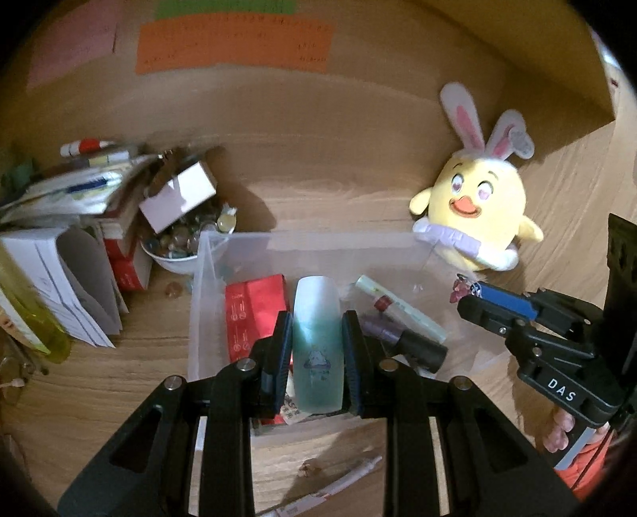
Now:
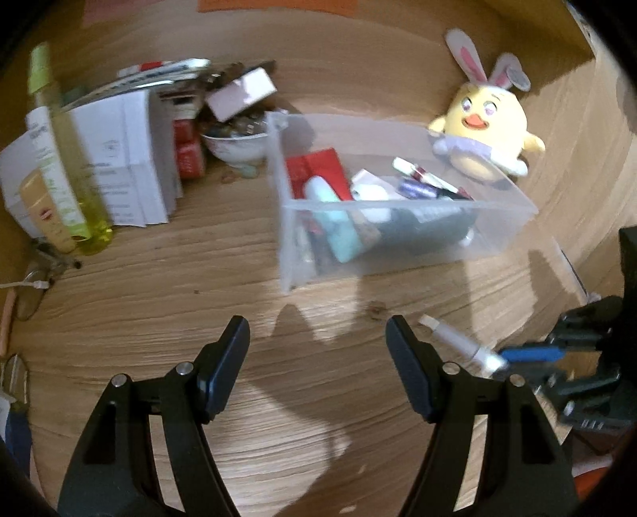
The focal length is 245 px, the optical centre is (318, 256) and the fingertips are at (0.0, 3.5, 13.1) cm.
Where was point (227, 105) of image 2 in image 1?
[162, 214]
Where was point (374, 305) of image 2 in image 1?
[308, 464]
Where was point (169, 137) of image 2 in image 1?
[101, 260]
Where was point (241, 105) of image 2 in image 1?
[177, 213]
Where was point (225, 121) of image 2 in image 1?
[164, 231]
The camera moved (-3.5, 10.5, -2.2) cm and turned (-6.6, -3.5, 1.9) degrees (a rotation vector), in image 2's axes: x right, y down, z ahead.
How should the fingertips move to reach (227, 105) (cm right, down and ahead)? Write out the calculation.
Same point in image 1: (162, 214)
Lens distortion: too large to triangulate
Depth by eye: about 21.4 cm
Right of the camera: about -9.8 cm
Down from the camera: about -16.3 cm
From the fingertips = (right, down, depth) - fingertips = (-9.8, -16.3, 21.4) - (0.0, 3.5, 13.1) = (-9.8, -19.8, 8.3) cm
Between the fingers? no
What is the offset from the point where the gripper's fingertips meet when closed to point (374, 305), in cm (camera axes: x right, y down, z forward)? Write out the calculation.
Same point in image 1: (308, 464)
Lens distortion: too large to triangulate
Depth by eye: about 17.5 cm
Right of the camera: about 4.2 cm
Down from the camera: about 3.6 cm
From the fingertips = (right, down, depth) - fingertips = (4.2, 3.6, 17.5) - (0.0, 3.5, 13.1) = (4.2, 0.1, 4.4) cm
Between the fingers? no
